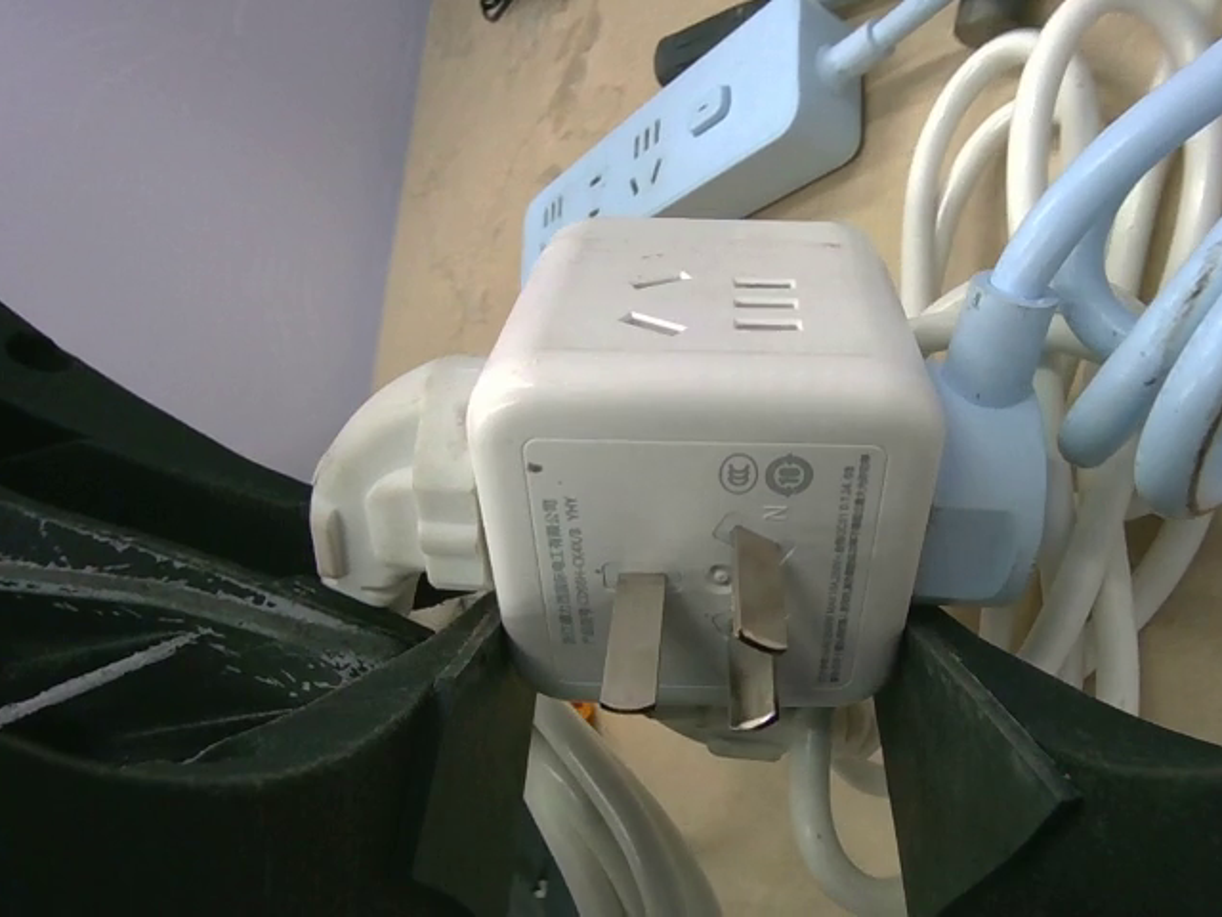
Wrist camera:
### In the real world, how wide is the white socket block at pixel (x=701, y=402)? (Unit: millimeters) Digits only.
54

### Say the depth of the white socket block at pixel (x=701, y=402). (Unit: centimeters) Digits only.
9.3

